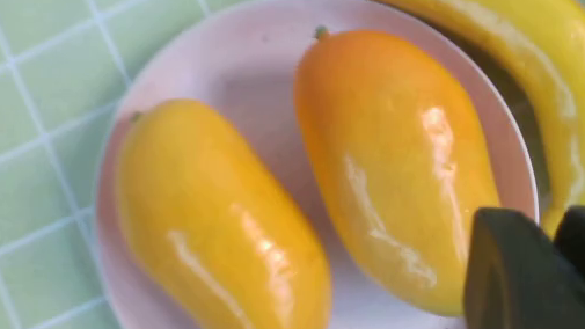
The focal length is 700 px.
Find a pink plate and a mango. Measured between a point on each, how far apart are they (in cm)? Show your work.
Pink plate: pixel (234, 64), depth ≈ 31.3 cm
Mango: pixel (392, 129), depth ≈ 24.5 cm
Difference across the image ≈ 6.5 cm
Depth difference = 31.3 - 24.5 = 6.8 cm
Straight-line distance = √(difference across the image² + depth difference²) = √(6.5² + 6.8²) = 9.4 cm
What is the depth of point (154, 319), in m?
0.31
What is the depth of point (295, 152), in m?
0.31
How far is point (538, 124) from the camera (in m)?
0.29
